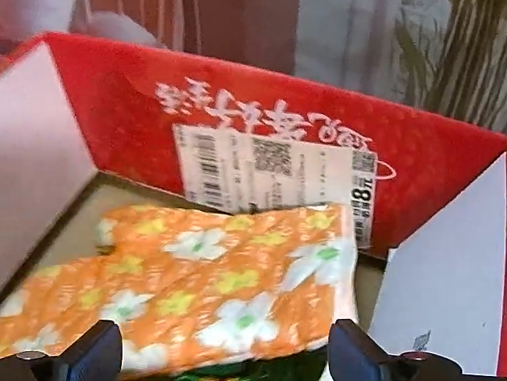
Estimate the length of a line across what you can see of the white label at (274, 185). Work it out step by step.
True span ≈ 13.0 cm
Endpoints: (181, 171), (373, 200)
Span in pixels = √((373 − 181)² + (200 − 171)²) = 194 px
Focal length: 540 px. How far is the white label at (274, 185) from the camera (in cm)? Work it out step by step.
Distance = focal length × true span ÷ span in pixels = 540 × 13.0 ÷ 194 = 36.2 cm
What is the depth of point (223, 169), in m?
0.35
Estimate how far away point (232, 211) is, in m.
0.37
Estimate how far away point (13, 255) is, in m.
0.33
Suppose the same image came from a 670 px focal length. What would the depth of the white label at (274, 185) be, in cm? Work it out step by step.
Distance = focal length × true span ÷ span in pixels = 670 × 13.0 ÷ 194 = 44.9 cm
